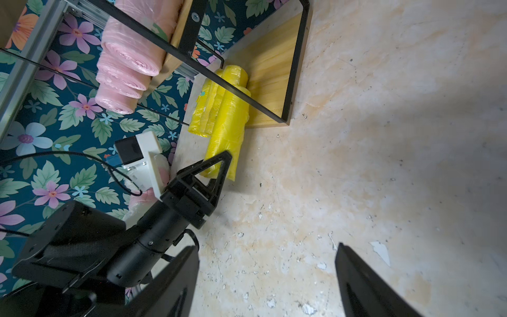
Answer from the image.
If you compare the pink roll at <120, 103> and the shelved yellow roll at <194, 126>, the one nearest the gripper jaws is the pink roll.
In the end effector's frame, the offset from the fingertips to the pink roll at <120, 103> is 22.5 cm left, 3.0 cm up and 21.7 cm forward.
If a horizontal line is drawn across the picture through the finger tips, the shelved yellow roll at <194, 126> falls above it.
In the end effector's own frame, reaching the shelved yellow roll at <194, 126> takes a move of 16.2 cm left, 4.3 cm down and 33.8 cm forward.
